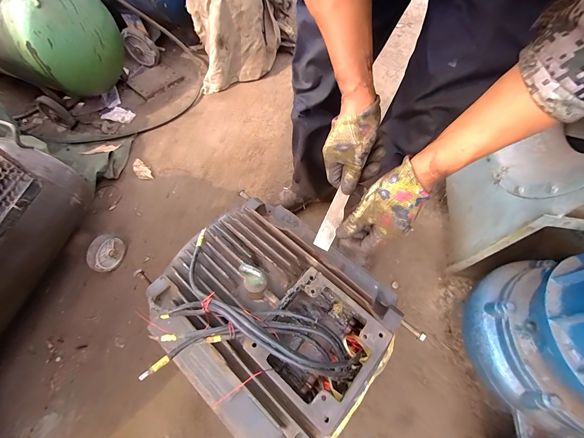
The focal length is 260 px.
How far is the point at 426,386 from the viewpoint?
699 millimetres

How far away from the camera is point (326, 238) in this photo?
419mm

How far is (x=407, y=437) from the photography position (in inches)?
25.56

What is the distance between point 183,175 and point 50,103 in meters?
0.649

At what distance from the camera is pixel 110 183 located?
3.291ft

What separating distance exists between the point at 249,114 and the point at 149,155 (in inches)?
18.05

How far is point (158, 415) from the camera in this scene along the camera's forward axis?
65.9cm

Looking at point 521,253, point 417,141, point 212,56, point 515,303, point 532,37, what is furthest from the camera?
point 212,56

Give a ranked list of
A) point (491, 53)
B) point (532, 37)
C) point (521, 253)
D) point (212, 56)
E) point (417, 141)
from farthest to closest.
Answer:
1. point (212, 56)
2. point (521, 253)
3. point (417, 141)
4. point (491, 53)
5. point (532, 37)

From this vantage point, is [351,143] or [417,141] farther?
[417,141]

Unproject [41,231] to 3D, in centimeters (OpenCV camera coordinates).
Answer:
(-59.6, 3.0, 63.0)

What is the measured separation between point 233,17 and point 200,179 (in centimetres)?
65.3

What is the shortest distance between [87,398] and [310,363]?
702 millimetres

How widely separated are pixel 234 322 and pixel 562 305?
22.55 inches

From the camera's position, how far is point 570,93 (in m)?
0.239

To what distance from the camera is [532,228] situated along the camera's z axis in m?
0.529

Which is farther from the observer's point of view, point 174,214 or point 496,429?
point 174,214

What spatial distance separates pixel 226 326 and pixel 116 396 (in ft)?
1.832

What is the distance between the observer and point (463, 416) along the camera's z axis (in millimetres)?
668

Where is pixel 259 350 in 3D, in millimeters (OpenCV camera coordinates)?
(-46, 189, 378)

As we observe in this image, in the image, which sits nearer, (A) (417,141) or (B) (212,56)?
(A) (417,141)

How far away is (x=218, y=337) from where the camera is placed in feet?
1.231

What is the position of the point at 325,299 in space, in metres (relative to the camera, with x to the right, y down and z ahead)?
(0.058, 0.137, 0.450)
